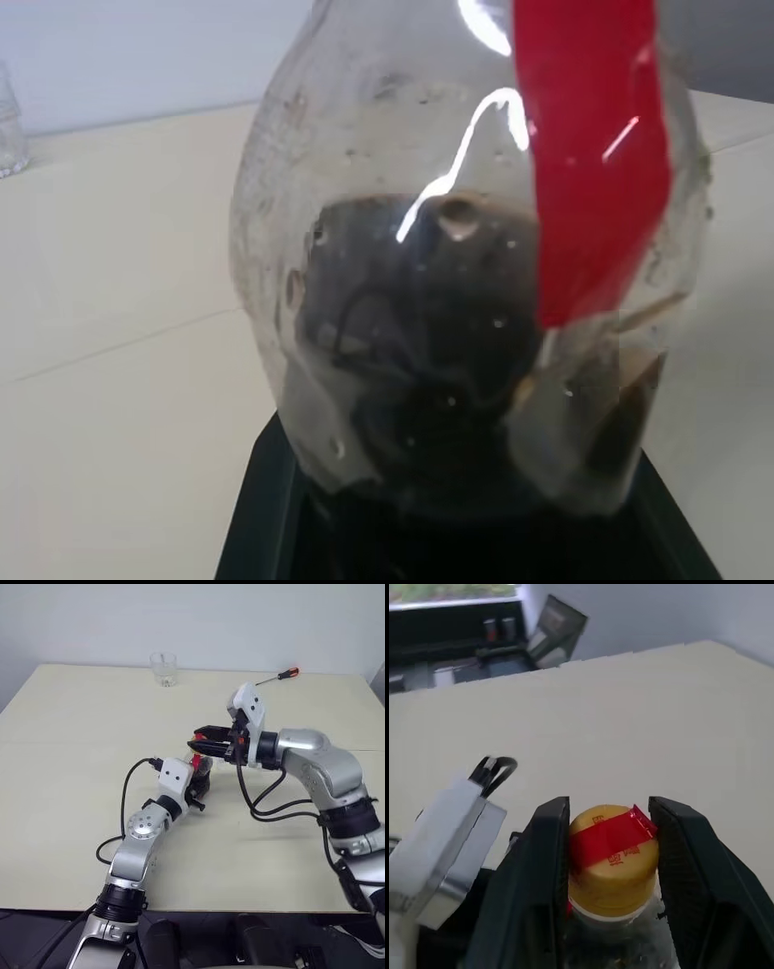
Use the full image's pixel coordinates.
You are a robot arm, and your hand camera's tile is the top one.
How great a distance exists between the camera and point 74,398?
17.8cm

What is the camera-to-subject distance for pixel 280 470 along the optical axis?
6.4 centimetres

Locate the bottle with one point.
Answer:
(466,277)

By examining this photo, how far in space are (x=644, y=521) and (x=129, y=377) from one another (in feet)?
0.602

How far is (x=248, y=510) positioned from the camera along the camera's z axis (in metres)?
0.063

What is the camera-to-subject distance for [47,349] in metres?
0.200

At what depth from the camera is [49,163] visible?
0.381 meters

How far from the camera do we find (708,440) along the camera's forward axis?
0.160 m

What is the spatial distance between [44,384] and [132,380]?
0.113ft

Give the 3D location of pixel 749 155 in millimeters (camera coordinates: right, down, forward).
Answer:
(273, -104, 355)

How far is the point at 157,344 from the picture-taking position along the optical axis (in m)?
0.202

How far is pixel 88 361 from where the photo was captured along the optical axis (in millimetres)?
194

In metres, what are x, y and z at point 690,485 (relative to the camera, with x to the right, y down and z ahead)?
(0.094, 0.060, 0.146)
